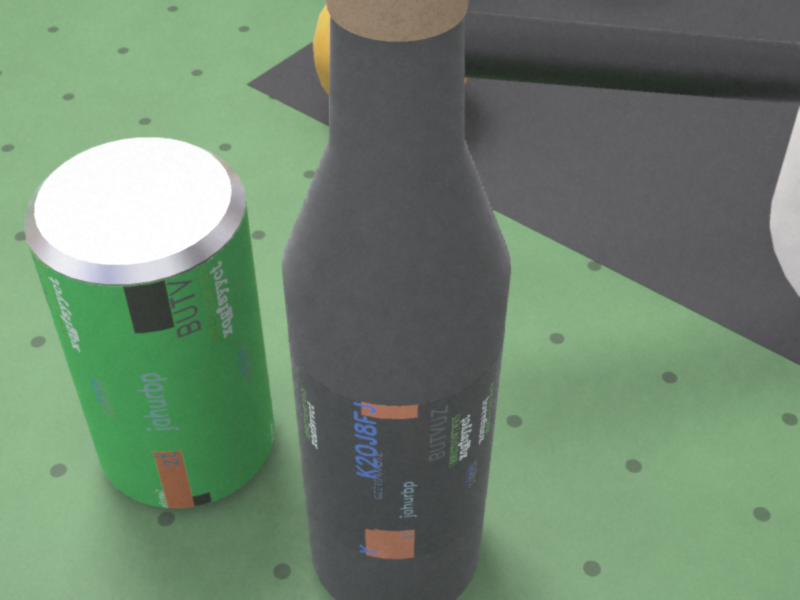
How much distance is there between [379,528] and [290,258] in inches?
3.70

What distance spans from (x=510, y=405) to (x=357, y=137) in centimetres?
20.9

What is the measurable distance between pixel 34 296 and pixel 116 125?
0.122 meters

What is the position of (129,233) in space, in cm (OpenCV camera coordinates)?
(-7.8, -1.9, 31.5)

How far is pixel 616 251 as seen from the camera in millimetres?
488

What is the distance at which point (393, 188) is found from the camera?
0.807 ft

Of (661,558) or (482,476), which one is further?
(661,558)

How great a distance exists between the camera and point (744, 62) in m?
0.380

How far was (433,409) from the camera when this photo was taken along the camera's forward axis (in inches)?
11.18

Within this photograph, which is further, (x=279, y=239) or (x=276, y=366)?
(x=279, y=239)

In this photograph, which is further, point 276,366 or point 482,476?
point 276,366

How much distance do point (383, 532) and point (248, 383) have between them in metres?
0.075

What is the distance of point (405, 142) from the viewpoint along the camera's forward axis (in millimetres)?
238

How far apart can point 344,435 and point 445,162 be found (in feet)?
0.286

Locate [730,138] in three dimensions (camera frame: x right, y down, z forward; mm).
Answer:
(166, -81, 546)

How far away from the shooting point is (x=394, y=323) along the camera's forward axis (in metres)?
0.261

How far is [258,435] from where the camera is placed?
0.388 metres

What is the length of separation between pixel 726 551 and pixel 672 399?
0.069 metres

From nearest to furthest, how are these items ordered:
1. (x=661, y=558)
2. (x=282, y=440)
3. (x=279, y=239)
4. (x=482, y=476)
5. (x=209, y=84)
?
(x=482, y=476)
(x=661, y=558)
(x=282, y=440)
(x=279, y=239)
(x=209, y=84)

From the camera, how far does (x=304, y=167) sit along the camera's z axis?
1.735 ft

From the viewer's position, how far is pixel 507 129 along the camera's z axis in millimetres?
550

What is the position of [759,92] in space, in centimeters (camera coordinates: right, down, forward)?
(12.8, -7.4, 38.7)

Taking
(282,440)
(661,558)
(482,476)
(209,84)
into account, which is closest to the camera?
(482,476)
